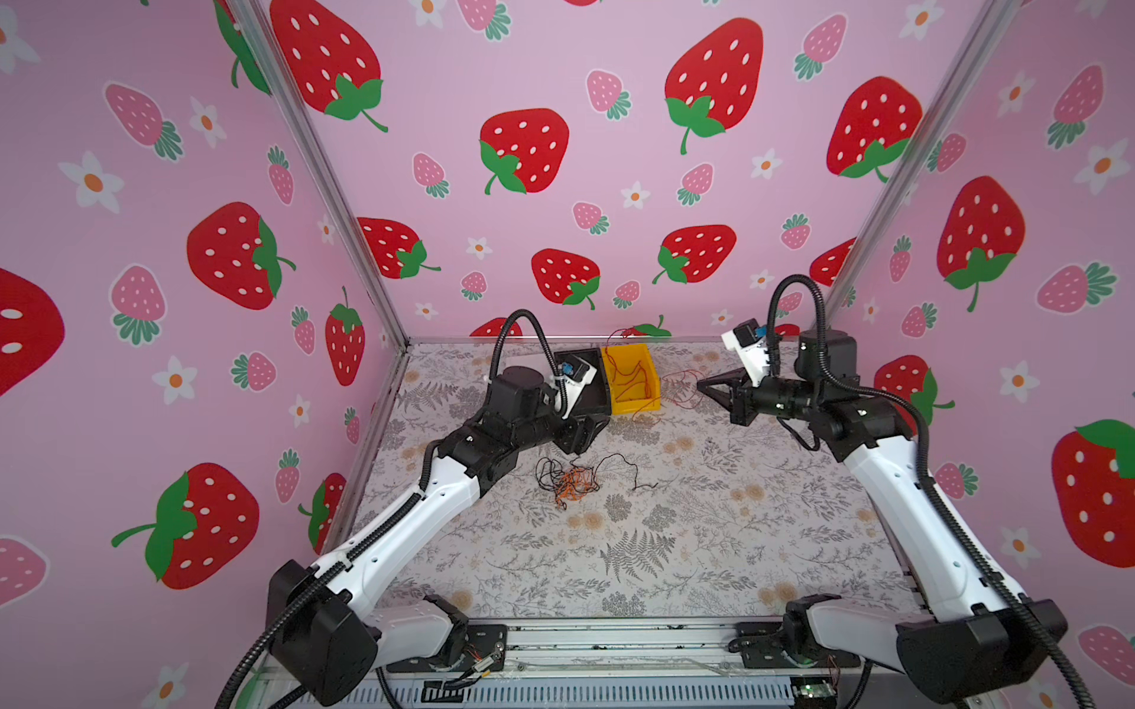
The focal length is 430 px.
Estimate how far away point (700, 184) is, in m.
0.936
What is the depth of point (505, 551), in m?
0.866
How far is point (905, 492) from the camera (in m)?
0.454
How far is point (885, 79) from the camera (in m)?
0.785
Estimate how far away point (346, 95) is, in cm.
79.4
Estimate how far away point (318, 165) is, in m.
0.858
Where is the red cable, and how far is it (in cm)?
(625, 374), 114.4 cm
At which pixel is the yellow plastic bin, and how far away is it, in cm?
(634, 383), 110.2 cm
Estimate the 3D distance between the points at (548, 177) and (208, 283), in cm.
63.2
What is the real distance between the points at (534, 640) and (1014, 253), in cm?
102.0
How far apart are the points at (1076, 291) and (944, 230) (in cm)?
27.3
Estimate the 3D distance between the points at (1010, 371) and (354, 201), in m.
1.277
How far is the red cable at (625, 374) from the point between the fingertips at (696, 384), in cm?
43.8
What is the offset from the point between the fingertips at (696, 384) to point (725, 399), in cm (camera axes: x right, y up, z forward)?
3.8, -2.3, -2.8
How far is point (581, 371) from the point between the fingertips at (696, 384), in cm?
20.6
